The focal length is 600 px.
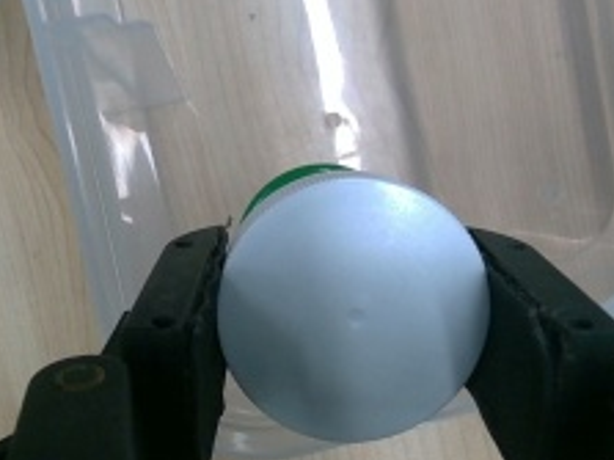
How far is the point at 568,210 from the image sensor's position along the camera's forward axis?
24.0cm

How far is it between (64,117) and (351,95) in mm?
106

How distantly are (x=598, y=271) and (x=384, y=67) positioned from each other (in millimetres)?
119

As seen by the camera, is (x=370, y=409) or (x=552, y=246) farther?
(x=552, y=246)

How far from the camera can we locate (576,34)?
23.7 cm

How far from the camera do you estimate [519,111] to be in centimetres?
23.6

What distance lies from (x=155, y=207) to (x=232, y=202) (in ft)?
0.094

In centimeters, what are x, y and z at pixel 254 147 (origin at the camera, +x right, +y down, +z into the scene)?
(-2.0, -3.1, 22.5)

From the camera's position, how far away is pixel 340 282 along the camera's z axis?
85mm

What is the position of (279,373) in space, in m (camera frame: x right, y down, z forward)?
(-0.004, 0.021, 0.087)

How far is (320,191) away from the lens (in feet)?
0.282

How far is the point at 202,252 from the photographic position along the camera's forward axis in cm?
9.5

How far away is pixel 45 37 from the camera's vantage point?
0.215m

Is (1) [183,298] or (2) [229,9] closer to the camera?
(1) [183,298]

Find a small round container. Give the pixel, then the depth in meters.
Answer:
[351, 323], 0.086 meters

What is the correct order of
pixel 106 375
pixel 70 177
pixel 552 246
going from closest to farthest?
pixel 106 375, pixel 70 177, pixel 552 246

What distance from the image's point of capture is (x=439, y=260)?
3.43 inches
